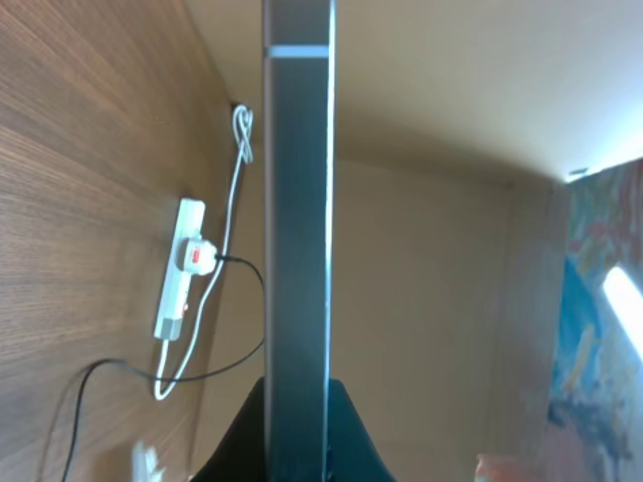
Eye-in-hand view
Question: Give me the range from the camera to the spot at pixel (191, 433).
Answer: about 0.943 m

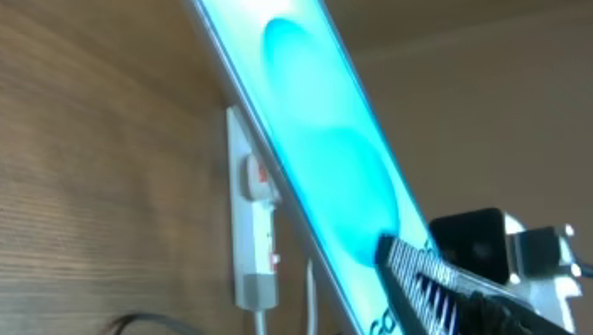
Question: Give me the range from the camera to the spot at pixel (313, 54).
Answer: about 0.200 m

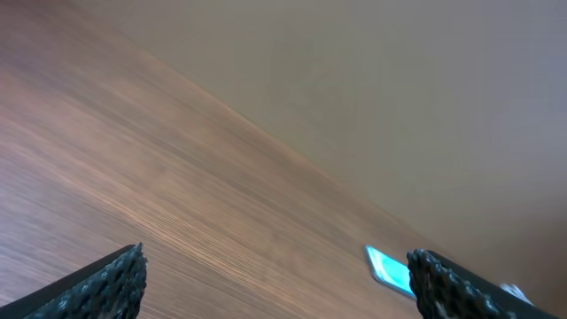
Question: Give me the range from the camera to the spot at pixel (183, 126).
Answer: about 0.450 m

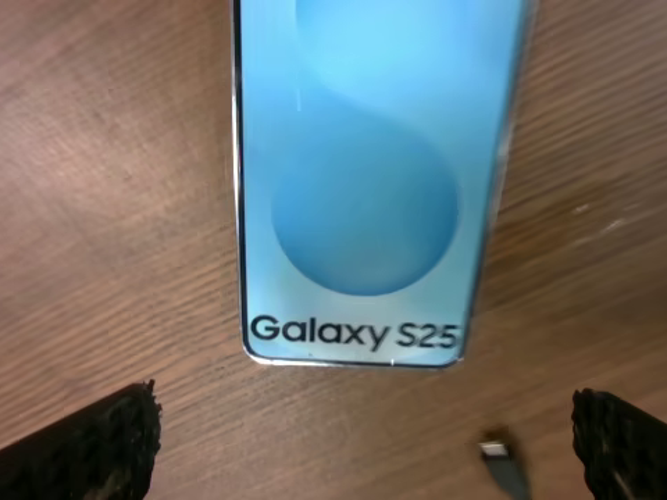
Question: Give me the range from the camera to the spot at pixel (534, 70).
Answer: about 0.115 m

